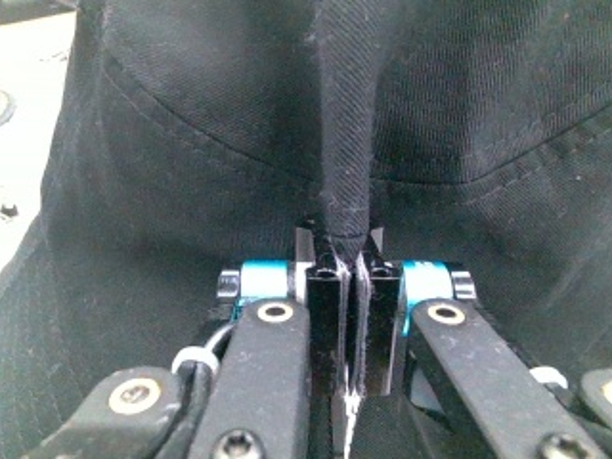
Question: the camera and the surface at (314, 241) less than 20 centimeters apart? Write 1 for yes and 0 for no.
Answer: 1

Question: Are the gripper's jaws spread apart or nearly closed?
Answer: Nearly closed

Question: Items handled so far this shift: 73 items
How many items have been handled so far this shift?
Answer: 73 items

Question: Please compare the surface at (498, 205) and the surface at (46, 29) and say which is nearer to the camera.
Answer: The surface at (498, 205), by the look of it.

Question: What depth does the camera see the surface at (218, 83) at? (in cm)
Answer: Roughly 9.2 centimeters from the viewpoint.

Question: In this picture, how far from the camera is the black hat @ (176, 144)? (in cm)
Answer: Depth: 9.4 centimeters.

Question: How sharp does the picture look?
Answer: Somewhat soft and grainy

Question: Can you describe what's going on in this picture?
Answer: A robot gripper with dark linkage arms and blue parts is at the bottom of the view, its two jaws close together. Dark stitched fabric fills most of the frame, with a ridge of it running down to the jaws. A strip of pale surface shows at the upper left.

